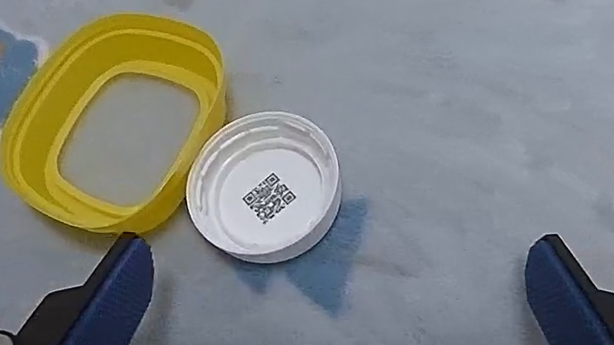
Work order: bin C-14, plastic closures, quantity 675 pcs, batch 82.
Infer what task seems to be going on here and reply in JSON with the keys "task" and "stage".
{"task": "picking up or arranging small plastic items on a surface", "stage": "gripper open, nothing held"}
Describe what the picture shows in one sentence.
A yellow rounded plastic frame and a white round cap with a QR code inside sit side by side on a pale grey-blue surface, with two dark gripper fingers at the lower edges.
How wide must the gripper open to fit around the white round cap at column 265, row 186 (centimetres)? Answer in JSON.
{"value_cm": 4.1}
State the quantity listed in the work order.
675 pcs
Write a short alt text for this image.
Open gripper near two plastic lids
